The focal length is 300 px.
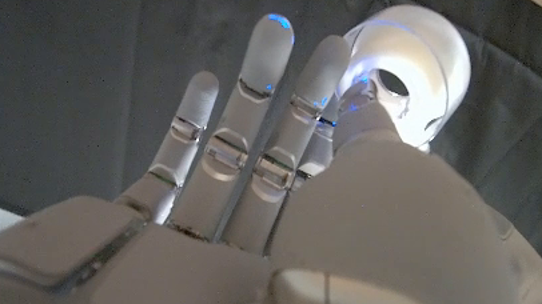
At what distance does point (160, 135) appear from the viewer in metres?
0.655

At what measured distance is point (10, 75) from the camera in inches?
23.75

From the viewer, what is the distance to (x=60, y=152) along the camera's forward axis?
67.8 cm

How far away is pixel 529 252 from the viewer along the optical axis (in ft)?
0.744

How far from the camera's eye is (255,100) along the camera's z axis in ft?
0.402

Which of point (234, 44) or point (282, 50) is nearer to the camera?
point (282, 50)

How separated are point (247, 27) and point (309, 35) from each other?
0.115 meters

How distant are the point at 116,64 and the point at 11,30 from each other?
0.202 metres

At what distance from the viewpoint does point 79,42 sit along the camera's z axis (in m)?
0.573

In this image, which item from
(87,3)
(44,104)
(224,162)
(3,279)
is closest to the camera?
(3,279)

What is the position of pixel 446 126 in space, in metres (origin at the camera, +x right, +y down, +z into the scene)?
(0.361, -0.047, 0.640)

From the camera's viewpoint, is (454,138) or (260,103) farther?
(454,138)

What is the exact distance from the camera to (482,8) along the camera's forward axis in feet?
1.816

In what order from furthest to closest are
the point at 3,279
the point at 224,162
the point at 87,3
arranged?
the point at 87,3
the point at 224,162
the point at 3,279

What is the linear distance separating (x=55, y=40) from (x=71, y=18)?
0.192 feet

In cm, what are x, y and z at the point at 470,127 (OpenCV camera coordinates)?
(40.8, -4.4, 63.8)

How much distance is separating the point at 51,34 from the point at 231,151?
641 mm

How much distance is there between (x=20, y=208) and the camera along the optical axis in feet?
2.467

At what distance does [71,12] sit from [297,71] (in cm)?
43.5

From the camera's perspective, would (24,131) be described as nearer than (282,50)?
No

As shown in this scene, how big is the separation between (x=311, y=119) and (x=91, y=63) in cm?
62.0

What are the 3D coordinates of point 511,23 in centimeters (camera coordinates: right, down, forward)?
(41.9, -20.5, 56.1)

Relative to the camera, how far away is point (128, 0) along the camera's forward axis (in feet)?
1.788
